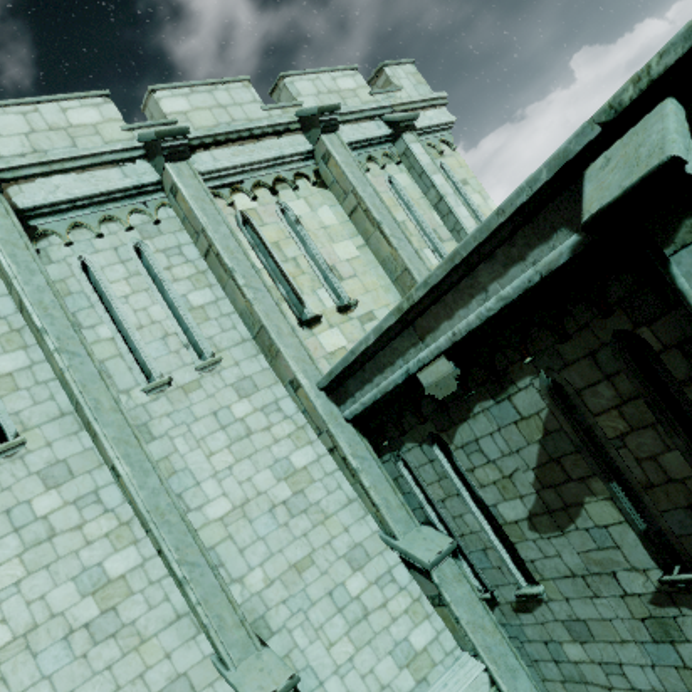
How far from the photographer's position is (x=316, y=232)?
11302 millimetres

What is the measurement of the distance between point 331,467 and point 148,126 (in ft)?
23.1

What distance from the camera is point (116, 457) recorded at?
6.72 meters

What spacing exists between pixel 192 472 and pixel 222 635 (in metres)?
2.34

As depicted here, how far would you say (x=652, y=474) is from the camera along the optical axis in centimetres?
574

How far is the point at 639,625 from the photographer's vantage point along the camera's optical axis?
250 inches

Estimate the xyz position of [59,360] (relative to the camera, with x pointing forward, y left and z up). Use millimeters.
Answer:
(6980, 3923, -204)

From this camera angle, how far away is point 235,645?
20.8 ft

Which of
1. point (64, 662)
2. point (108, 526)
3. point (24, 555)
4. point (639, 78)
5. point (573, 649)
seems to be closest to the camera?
point (639, 78)

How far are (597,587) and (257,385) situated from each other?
559cm

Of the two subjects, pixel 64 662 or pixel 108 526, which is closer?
pixel 64 662

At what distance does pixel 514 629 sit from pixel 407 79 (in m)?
13.0

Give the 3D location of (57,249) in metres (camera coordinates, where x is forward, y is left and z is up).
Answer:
(8.38, 4.62, 1.51)

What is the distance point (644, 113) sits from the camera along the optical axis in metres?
4.66

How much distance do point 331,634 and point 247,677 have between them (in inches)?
60.2

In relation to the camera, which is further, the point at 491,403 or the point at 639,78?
the point at 491,403

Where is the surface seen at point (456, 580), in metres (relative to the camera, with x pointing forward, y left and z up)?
(8.01, -1.65, -3.60)

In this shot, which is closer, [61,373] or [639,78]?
[639,78]

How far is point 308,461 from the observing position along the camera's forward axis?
8.56 metres

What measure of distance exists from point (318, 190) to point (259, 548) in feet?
25.0

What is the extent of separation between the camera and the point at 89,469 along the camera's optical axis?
6.99 m

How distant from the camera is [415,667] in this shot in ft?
24.6

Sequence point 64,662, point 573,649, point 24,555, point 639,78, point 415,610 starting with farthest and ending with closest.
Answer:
point 415,610 > point 573,649 > point 24,555 > point 64,662 > point 639,78
